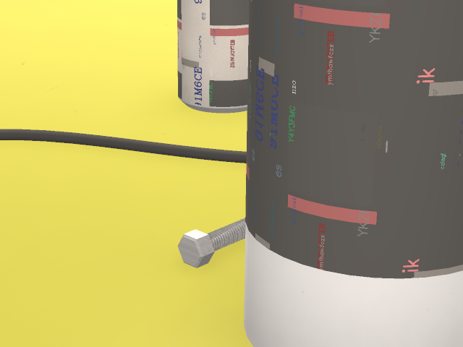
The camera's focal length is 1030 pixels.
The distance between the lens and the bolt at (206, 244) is 402 millimeters.
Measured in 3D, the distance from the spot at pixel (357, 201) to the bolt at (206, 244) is 113 millimeters.
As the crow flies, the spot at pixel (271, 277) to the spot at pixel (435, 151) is 69 millimeters.
